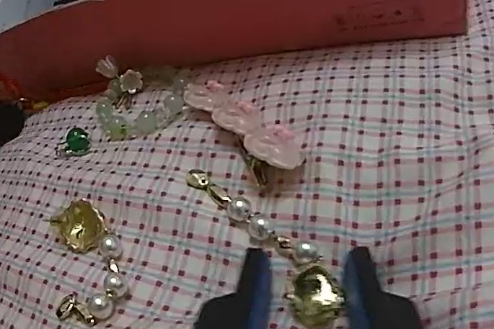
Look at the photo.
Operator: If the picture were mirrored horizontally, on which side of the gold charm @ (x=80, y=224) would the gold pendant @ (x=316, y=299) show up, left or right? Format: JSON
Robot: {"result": "left"}
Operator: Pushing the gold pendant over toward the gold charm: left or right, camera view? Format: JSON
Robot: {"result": "left"}
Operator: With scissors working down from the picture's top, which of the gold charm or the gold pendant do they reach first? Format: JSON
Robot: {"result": "the gold charm"}
